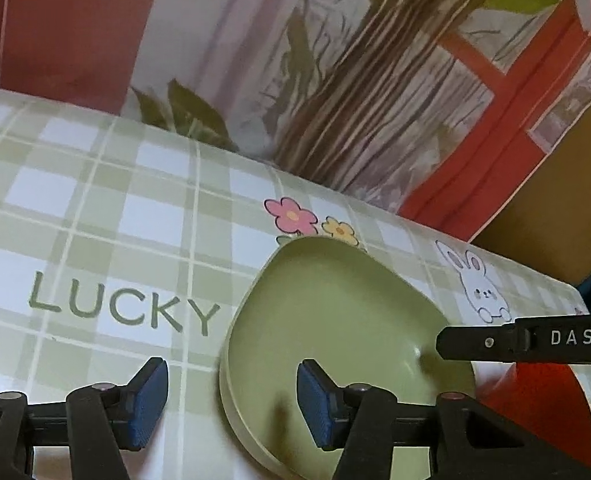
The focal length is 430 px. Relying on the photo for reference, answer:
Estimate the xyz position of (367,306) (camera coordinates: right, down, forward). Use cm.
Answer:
(4.0, 3.6, 22.5)

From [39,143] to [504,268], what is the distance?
438mm

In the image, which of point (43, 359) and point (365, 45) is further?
point (365, 45)

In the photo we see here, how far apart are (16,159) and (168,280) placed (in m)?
0.118

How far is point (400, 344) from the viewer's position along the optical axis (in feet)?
0.735

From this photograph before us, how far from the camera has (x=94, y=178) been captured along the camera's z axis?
8.62 inches

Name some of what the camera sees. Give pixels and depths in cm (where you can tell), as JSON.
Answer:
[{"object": "red dish", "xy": [546, 418]}, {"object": "tablecloth", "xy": [10, 247], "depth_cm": 16.3}, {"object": "green rounded plate", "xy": [347, 332], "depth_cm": 21.0}]

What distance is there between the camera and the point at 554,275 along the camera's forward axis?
1.776ft

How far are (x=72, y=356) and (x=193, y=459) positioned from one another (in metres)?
0.066

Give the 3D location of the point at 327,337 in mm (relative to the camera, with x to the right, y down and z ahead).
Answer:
(17, 48, 203)

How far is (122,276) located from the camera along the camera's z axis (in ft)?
0.611

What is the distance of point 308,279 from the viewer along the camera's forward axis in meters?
0.213

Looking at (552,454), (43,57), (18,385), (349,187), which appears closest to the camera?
(552,454)

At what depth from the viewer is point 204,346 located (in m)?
0.184

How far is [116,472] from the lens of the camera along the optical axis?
0.057 meters

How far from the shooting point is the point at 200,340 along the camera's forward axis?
0.185m

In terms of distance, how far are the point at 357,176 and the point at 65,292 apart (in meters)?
0.288

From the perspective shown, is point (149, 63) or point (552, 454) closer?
point (552, 454)
